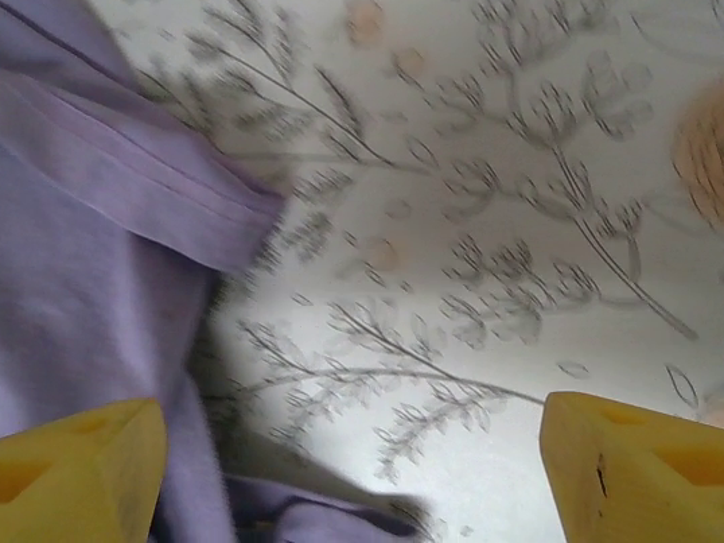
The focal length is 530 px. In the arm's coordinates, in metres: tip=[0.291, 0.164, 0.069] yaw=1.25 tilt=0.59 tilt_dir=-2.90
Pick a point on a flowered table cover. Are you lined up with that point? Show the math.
Flowered table cover: at (460, 77)
Going straight down, the gripper lands at: (420, 356)
Offset right in the image ≈ 0.014 m
Offset up in the image ≈ 0.076 m
Image right, in the arm's axes = (cos(yaw), sin(yaw)) = (cos(1.25), sin(1.25)) = (0.315, 0.949)
Image up, in the arm's axes = (-sin(yaw), cos(yaw)) = (-0.949, 0.315)
Move = offset right × image right + offset up × image up = 0.014 × (0.315, 0.949) + 0.076 × (-0.949, 0.315) = (-0.068, 0.037) m
Target = tip + move = (0.291, 0.164) + (-0.068, 0.037) = (0.223, 0.201) m
Distance to move = √((-0.068)² + 0.037²) = 0.077 m
Lined up (within 0.02 m)? 0.077 ≥ 0.02, so no
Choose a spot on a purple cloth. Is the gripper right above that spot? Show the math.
Purple cloth: at (78, 220)
Going straight down, the gripper lands at: (420, 356)
Offset right in the image ≈ -0.091 m
Offset up in the image ≈ 0.039 m
Image right, in the arm's axes = (cos(yaw), sin(yaw)) = (cos(1.25), sin(1.25)) = (0.315, 0.949)
Image up, in the arm's axes = (-sin(yaw), cos(yaw)) = (-0.949, 0.315)
Move = offset right × image right + offset up × image up = -0.091 × (0.315, 0.949) + 0.039 × (-0.949, 0.315) = (-0.066, -0.074) m
Target = tip + move = (0.291, 0.164) + (-0.066, -0.074) = (0.225, 0.090) m
Distance to move = √((-0.066)² + (-0.074)²) = 0.099 m
Lined up (within 0.02 m)? 0.099 ≥ 0.02, so no
